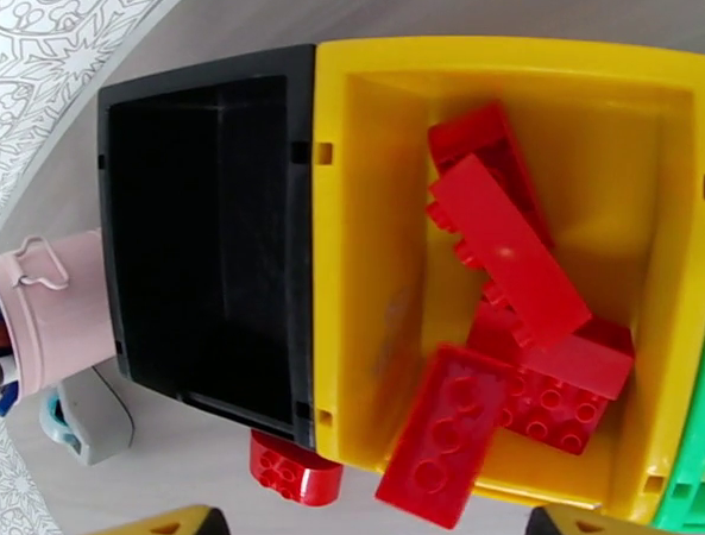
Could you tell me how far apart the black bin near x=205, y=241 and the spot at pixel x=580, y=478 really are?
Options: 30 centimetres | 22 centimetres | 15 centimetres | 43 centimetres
22 centimetres
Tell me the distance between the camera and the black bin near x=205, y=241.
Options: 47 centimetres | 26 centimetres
26 centimetres
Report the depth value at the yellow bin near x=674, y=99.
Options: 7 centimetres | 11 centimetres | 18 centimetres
11 centimetres
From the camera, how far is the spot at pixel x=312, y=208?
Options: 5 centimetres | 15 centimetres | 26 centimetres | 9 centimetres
15 centimetres
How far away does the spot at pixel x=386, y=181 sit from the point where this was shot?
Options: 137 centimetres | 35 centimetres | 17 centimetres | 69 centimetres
17 centimetres
